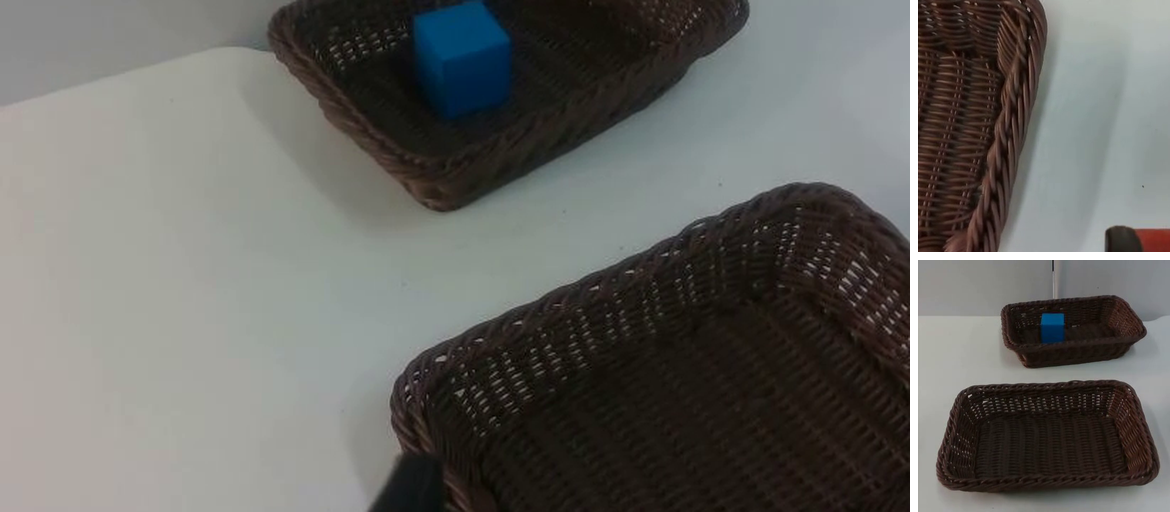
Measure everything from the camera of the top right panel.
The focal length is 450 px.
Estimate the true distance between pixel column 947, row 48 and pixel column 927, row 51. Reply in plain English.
approx 0.015 m
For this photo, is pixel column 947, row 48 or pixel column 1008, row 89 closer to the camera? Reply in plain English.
It's pixel column 1008, row 89.
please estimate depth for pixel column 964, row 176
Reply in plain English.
Approximately 0.296 m.
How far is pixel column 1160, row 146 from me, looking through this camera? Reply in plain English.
0.295 m, roughly.
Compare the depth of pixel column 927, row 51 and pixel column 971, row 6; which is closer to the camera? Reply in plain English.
Pixel column 971, row 6.
